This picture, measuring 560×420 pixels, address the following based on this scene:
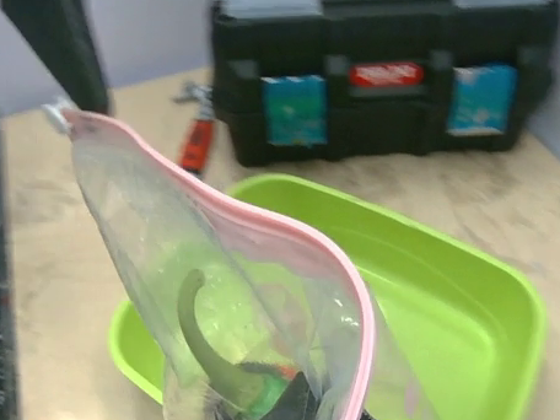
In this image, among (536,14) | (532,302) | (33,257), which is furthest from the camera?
(33,257)

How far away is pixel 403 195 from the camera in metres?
0.680

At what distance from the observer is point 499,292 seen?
507 mm

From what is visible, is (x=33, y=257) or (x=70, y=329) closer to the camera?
(x=70, y=329)

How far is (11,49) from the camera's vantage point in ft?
2.716

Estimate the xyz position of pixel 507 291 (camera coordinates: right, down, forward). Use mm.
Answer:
(222, 79, 498)

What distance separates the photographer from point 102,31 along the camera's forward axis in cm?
84.3

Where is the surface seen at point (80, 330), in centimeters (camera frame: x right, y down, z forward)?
(-21.3, 13.1, 58.6)

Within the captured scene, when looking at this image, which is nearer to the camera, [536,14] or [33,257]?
[536,14]

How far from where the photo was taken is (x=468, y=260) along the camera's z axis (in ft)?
1.694

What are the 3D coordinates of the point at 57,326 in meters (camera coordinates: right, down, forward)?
(-0.240, 0.127, 0.593)

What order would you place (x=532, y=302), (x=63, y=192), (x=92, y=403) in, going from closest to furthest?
(x=532, y=302)
(x=92, y=403)
(x=63, y=192)

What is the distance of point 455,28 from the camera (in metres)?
0.585

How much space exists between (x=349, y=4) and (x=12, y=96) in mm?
563

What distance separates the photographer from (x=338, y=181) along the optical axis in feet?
2.323

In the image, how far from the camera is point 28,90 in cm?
87.7

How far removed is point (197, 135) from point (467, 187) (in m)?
0.378

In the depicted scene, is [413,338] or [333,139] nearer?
[413,338]

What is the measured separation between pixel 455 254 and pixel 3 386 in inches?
18.61

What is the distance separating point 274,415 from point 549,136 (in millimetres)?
742

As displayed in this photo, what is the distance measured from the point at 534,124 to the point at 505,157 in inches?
3.31

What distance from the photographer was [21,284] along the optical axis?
2.091 feet

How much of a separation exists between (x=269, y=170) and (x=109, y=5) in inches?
13.72
